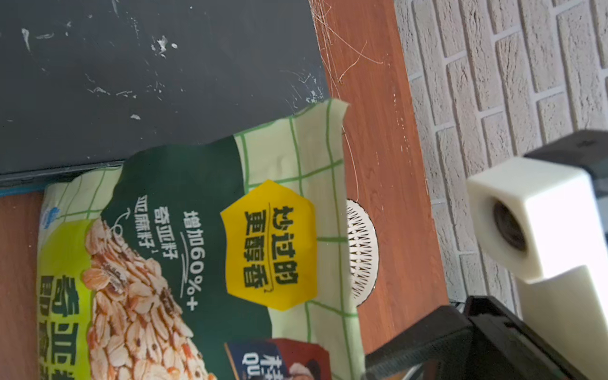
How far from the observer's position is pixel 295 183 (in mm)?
112

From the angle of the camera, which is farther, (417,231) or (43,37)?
(417,231)

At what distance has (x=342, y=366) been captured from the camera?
0.10 meters

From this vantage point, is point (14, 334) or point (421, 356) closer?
point (421, 356)

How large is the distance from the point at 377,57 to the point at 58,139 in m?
0.51

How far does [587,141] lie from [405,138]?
52.2cm

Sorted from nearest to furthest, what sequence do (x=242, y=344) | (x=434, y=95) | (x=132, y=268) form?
(x=242, y=344), (x=132, y=268), (x=434, y=95)

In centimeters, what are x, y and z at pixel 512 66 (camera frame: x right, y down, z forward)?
(37.8, -20.8, 56.9)

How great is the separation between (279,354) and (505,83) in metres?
0.65

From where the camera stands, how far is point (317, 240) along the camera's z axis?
0.10 m

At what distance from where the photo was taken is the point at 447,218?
2.218 feet

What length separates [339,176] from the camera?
0.10 metres

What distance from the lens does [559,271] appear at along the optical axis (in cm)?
9.0

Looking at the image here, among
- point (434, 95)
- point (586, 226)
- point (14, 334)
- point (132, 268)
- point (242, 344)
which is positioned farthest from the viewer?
point (434, 95)

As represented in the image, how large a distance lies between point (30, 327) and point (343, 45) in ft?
1.59

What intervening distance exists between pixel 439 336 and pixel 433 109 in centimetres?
61.7

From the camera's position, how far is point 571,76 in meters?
0.51

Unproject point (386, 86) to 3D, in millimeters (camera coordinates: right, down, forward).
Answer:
(154, -178, 589)

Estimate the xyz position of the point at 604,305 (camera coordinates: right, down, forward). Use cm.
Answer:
(9.1, 3.3, 9.0)

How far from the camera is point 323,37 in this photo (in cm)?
47.5

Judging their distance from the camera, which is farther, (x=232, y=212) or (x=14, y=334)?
(x=14, y=334)

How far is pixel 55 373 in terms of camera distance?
163 millimetres

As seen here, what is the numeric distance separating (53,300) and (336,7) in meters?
0.50
